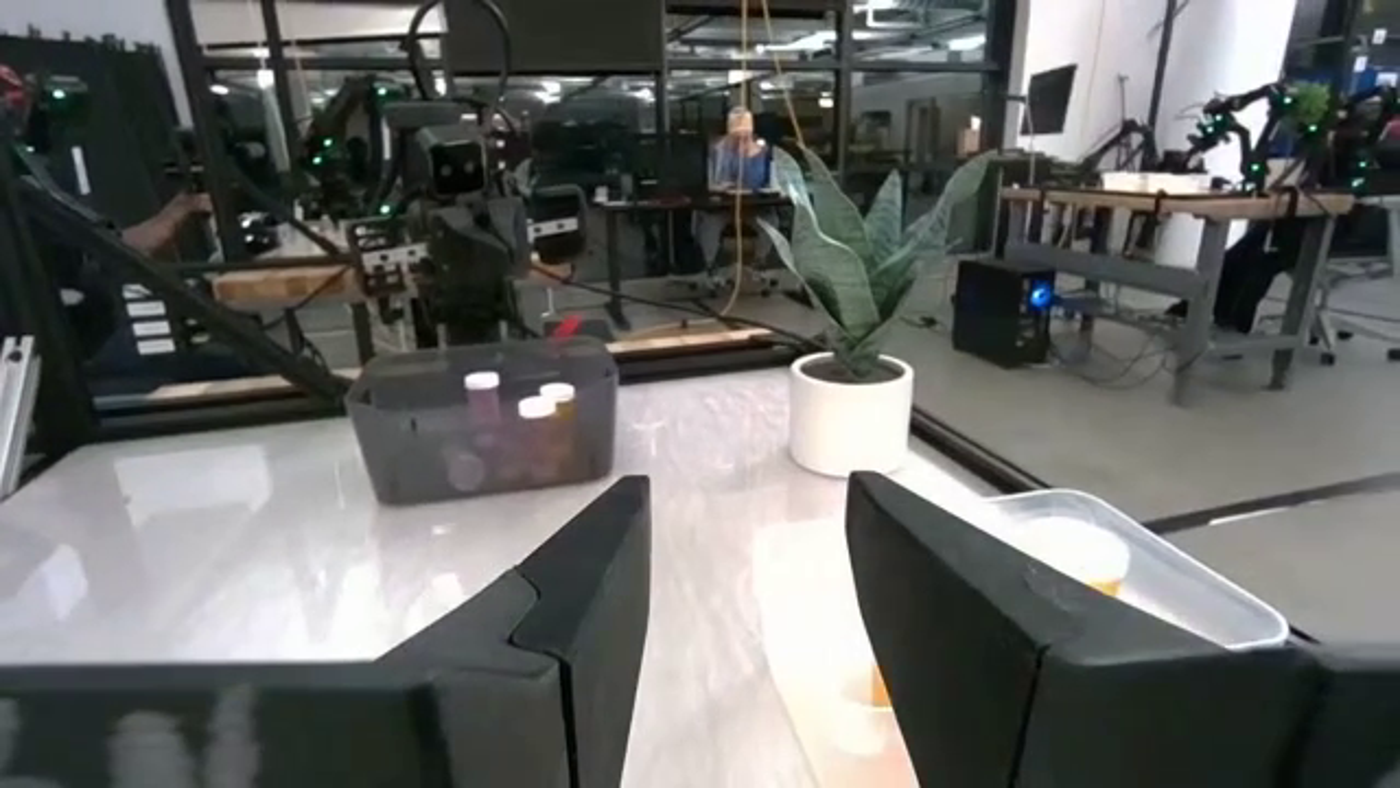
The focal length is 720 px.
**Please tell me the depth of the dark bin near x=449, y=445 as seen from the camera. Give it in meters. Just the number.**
0.499

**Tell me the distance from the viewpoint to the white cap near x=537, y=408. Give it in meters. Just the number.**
0.513

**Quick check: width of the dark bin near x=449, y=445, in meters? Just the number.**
0.179

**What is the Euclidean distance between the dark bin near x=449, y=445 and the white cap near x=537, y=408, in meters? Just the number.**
0.065

